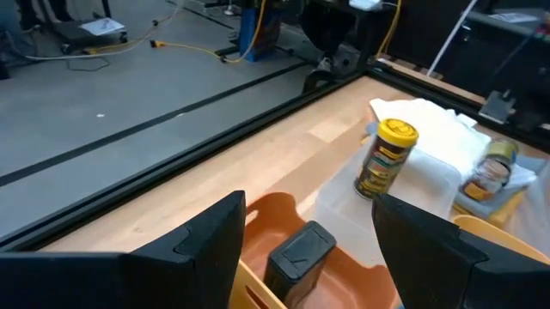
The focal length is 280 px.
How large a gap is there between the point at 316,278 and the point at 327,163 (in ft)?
0.704

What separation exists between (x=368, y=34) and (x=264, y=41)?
3.636 ft

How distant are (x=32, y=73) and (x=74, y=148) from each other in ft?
3.734

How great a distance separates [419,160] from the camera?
41.8 centimetres

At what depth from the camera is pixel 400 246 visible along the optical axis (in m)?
0.084

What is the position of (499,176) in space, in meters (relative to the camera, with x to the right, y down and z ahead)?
(0.316, 0.026, 0.392)

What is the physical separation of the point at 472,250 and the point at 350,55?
2.912 metres

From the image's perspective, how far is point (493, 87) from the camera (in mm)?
830

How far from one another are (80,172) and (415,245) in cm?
178.0

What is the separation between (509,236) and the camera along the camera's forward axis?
0.301 m

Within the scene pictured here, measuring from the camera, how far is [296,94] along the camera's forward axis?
2.458m

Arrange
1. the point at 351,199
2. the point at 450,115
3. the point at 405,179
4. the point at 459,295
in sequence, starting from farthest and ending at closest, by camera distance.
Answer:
the point at 450,115 > the point at 405,179 > the point at 351,199 > the point at 459,295

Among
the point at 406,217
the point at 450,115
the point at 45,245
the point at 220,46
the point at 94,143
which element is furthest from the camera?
the point at 220,46

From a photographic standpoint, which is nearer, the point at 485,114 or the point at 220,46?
the point at 485,114

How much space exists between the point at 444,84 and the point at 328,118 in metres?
0.433

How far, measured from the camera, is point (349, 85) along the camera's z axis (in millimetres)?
685

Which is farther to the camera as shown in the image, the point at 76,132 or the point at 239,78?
the point at 239,78

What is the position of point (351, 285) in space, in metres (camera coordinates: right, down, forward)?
(0.075, 0.131, 0.285)

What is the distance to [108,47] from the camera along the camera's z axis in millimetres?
2715

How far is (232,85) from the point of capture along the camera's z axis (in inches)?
96.34

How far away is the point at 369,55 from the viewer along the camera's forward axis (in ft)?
7.660

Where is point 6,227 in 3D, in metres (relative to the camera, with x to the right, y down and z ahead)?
(-1.169, 0.302, 1.189)

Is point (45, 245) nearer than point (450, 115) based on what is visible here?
Yes
